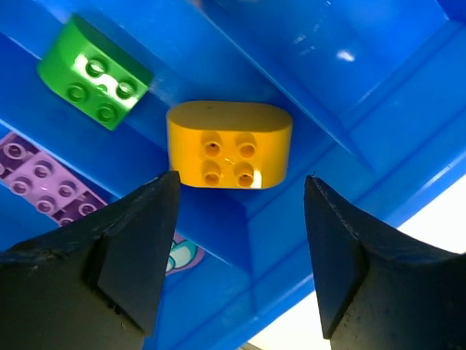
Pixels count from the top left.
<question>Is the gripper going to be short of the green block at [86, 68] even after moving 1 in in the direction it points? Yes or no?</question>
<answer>Yes</answer>
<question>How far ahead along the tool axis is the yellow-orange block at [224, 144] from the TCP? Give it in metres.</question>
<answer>0.024 m</answer>
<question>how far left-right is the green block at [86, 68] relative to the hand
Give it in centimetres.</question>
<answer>Left 7.1 cm</answer>
